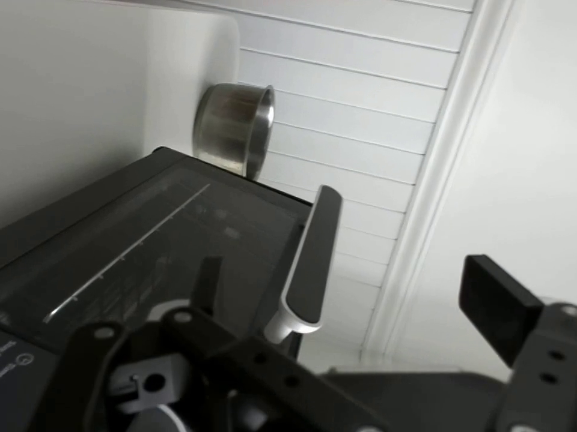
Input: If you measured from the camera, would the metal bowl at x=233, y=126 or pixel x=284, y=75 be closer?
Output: the metal bowl at x=233, y=126
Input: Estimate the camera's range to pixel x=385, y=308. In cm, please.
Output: ~137.1 centimetres
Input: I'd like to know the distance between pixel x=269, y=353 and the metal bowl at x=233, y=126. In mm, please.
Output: ~500 millimetres
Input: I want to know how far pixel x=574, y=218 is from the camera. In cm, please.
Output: ~114.6 centimetres
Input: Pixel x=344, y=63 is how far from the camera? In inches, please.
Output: ~42.5 inches
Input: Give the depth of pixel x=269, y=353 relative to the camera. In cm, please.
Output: ~9.2 centimetres
